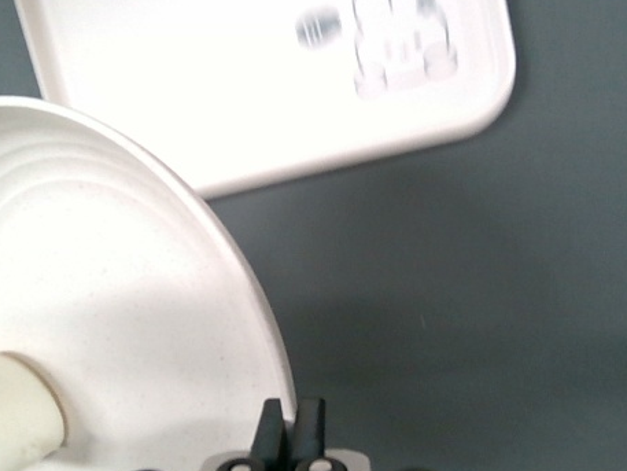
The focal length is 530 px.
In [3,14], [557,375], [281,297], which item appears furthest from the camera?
[3,14]

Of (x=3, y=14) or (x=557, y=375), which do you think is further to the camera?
(x=3, y=14)

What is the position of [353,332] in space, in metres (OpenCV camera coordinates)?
(0.026, 0.064, 0.345)

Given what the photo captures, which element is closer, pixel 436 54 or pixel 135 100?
pixel 436 54

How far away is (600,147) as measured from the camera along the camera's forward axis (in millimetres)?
285

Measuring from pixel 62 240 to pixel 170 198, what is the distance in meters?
0.050

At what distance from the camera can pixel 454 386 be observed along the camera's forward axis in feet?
1.083

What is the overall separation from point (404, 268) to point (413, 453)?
12.5 centimetres

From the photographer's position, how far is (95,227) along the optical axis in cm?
17.3

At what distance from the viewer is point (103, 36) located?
0.362m

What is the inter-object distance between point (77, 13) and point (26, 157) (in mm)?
244

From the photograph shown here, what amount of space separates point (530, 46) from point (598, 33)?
0.034 meters

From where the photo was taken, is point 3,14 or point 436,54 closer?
point 436,54

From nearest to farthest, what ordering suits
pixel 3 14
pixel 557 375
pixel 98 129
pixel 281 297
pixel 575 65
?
pixel 98 129, pixel 575 65, pixel 557 375, pixel 281 297, pixel 3 14

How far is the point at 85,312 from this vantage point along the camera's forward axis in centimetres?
18.4

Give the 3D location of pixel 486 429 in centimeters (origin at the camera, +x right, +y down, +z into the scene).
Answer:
(10.8, 12.2, 32.8)

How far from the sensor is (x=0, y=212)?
182 millimetres

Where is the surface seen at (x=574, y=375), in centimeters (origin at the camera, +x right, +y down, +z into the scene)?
(15.3, 8.2, 30.7)

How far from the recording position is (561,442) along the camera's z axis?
315 mm

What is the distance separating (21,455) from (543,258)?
271 millimetres

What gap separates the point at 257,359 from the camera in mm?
160

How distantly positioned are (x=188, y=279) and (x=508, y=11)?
0.763ft

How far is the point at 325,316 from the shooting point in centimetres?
34.9
